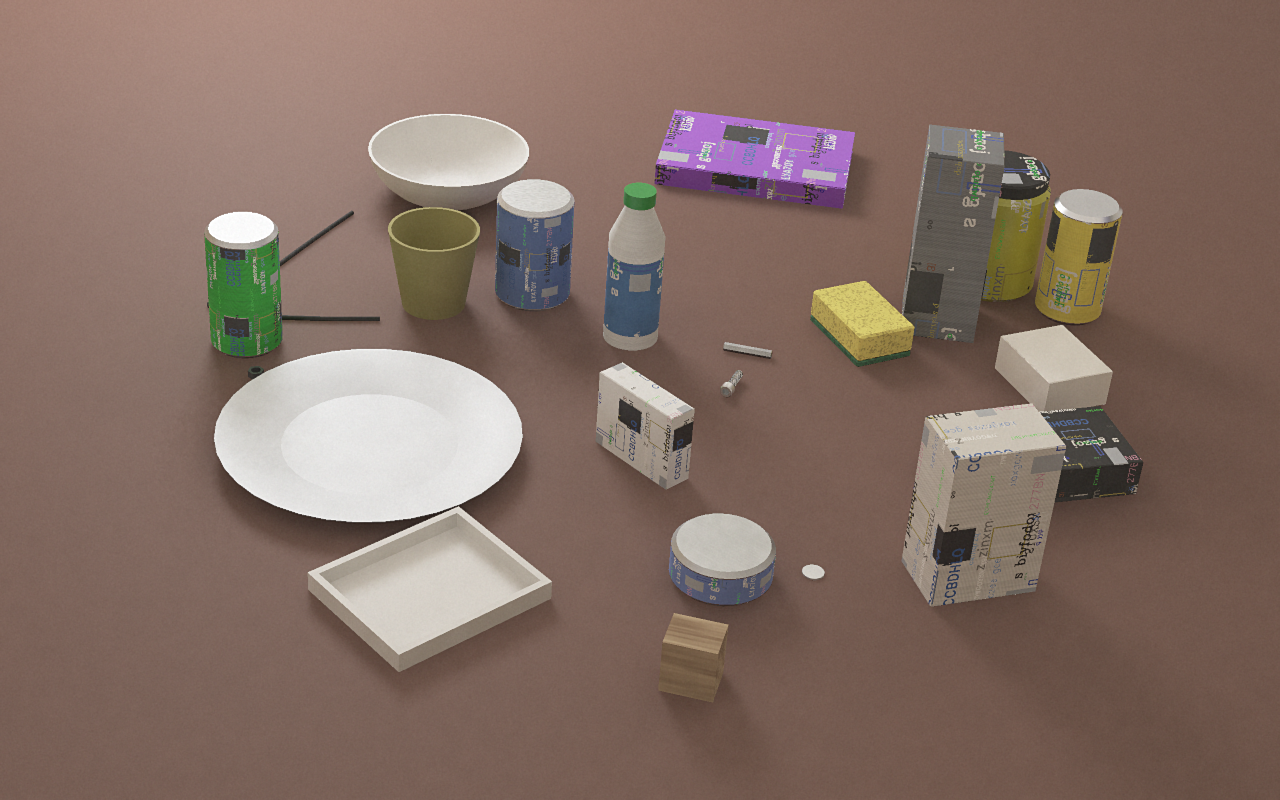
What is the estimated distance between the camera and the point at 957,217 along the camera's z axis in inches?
76.24

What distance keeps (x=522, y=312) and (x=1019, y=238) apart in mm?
495

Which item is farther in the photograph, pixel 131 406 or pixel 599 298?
pixel 599 298

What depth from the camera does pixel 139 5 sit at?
2.562 meters

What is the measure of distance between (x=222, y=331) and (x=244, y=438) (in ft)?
0.505

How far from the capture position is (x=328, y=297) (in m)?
2.006

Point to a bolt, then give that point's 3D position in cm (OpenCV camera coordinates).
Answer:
(731, 384), at (8.4, -1.4, 189.8)

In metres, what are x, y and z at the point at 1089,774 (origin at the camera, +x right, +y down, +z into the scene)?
(0.330, 0.275, 1.510)

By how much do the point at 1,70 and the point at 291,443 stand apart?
84.7 centimetres

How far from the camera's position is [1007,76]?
254.4cm

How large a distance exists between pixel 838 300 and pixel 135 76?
0.917 metres

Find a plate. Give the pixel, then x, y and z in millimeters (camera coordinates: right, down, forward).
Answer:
(368, 435), at (-238, 31, 1808)

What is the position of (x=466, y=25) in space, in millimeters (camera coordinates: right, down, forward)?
(-217, -468, 2572)

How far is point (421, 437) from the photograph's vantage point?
1810mm

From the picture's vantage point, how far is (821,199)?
2224 millimetres

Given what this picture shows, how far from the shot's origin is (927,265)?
6.458 feet

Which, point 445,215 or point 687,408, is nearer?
point 687,408

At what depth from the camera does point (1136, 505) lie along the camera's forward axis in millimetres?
1798

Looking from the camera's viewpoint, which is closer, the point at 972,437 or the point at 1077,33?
the point at 972,437
